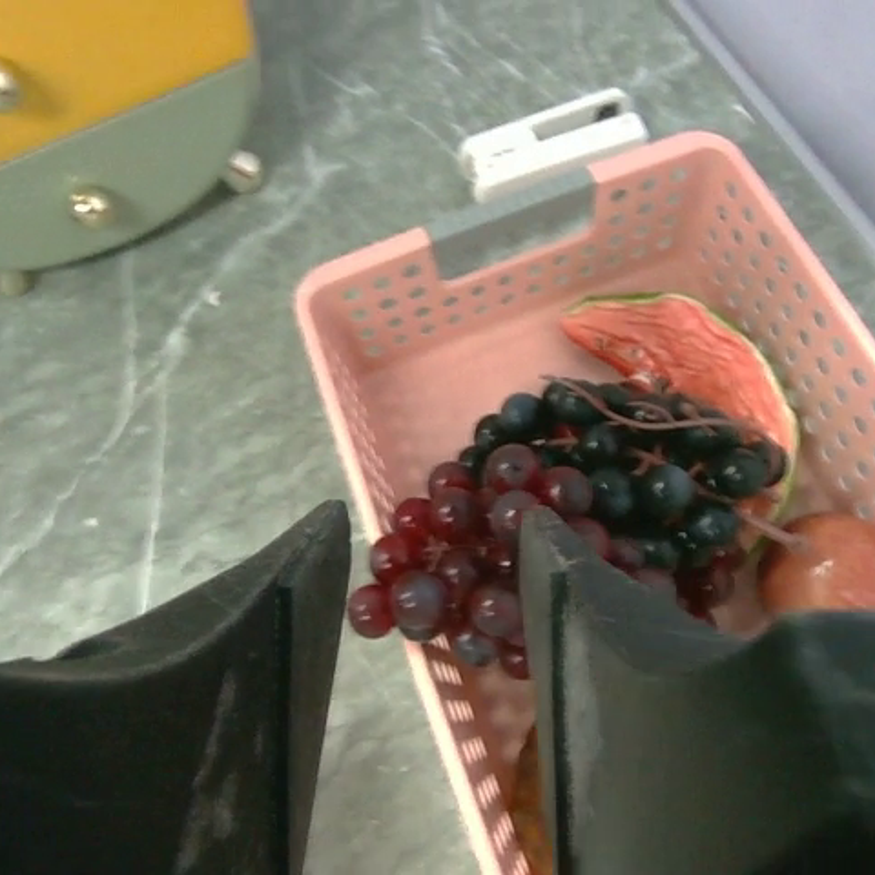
Input: Was the camera aimed too far right to have the tan round fruit seen at (x=848, y=566) centred?
Output: No.
Input: To drag the tan round fruit seen at (x=848, y=566) toward the centre of the photo, which way should it be pulled, left or right?
Output: Left.
